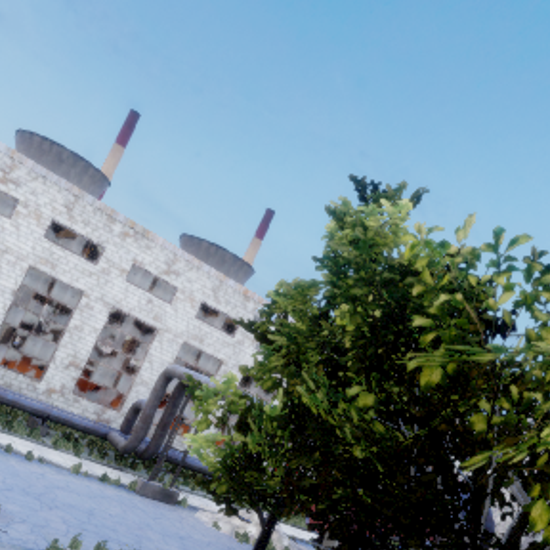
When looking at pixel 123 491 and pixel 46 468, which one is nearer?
pixel 46 468

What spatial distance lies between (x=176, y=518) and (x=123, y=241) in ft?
52.8

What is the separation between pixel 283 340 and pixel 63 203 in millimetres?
23811

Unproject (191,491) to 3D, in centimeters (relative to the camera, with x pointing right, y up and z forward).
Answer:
(-403, -1058, 2826)

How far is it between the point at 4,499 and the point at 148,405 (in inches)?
427

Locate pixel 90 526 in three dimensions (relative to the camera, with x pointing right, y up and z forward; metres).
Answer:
(-5.29, -7.24, 16.64)

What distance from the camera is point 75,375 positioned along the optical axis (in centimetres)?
3195

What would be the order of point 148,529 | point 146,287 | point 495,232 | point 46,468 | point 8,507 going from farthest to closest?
point 146,287, point 46,468, point 148,529, point 8,507, point 495,232

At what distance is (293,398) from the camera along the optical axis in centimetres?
1013

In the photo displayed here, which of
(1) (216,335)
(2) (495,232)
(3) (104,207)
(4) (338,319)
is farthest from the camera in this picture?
(1) (216,335)

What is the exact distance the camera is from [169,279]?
34.6 metres

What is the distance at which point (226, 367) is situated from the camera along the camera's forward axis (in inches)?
1439

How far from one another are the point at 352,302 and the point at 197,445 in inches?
233

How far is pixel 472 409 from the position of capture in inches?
257

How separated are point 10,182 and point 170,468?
52.9 feet

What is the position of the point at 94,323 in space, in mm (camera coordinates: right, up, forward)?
(-9440, -2814, 32443)

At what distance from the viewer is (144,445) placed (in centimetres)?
2808

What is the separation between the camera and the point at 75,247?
3568 cm

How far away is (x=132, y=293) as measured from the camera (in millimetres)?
33517

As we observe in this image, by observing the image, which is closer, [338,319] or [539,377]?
[539,377]

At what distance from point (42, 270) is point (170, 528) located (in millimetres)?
16070

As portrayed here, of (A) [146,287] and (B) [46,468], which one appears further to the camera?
(A) [146,287]

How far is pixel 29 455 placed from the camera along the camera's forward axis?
21.1 m
